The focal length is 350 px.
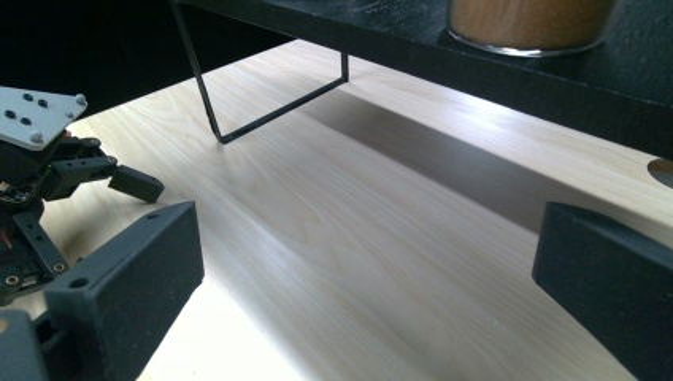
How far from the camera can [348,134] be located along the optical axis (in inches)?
13.37

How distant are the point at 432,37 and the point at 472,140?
0.209 metres

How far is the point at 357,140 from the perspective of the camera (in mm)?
331

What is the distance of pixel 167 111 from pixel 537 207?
39.2 cm

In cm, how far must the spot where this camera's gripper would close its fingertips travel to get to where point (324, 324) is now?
10.9

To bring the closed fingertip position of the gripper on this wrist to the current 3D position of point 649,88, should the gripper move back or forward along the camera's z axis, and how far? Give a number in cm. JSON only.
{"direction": "back", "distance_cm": 2.1}

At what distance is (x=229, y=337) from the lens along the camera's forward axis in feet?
0.641

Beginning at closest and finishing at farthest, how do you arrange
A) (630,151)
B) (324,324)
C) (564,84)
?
(564,84) → (324,324) → (630,151)

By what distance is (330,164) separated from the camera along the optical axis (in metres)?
0.306

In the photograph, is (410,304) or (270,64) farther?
(270,64)

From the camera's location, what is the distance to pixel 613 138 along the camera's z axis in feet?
0.316

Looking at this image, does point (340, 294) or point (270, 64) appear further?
point (270, 64)

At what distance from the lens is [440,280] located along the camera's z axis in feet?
0.695

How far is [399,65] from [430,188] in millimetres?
152

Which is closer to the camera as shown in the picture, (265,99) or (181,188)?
(181,188)

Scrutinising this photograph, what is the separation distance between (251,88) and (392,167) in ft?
0.769

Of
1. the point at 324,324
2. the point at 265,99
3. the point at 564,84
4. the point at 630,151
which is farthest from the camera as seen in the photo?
the point at 265,99

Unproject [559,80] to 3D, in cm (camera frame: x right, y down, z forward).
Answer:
(6.5, -3.2, 9.9)

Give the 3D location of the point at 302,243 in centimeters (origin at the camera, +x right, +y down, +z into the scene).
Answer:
(-2.3, 3.7, 24.2)

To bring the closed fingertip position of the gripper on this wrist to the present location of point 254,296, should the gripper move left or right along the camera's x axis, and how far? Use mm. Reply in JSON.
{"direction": "left", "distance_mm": 59}

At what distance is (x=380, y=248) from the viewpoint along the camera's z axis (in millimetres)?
234

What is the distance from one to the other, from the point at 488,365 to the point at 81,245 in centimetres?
28.5

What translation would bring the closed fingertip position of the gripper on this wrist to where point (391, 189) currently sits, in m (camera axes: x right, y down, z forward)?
(0.036, -0.010, 0.163)

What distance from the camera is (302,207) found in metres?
0.269

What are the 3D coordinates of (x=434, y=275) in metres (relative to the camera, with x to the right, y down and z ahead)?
(0.062, 0.052, 0.215)

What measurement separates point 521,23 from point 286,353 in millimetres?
182

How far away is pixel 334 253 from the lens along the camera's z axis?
0.234 metres
